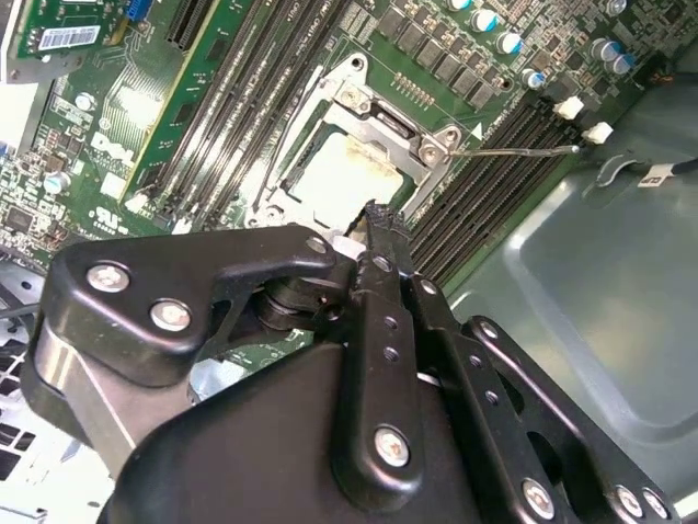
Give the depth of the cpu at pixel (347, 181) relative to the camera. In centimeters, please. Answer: 21 cm
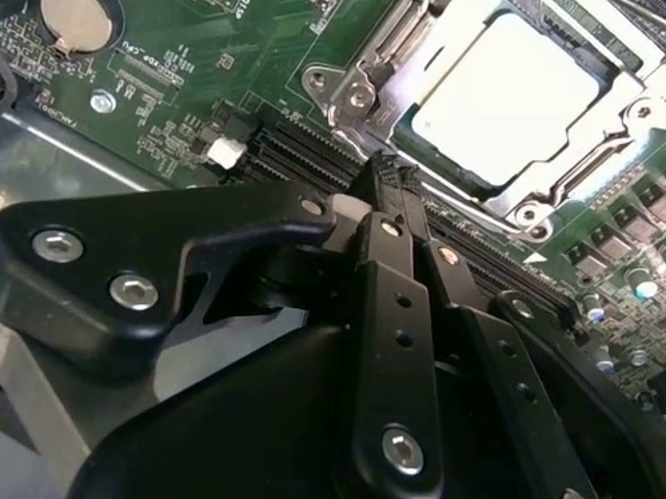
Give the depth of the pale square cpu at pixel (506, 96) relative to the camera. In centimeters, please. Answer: 15 cm
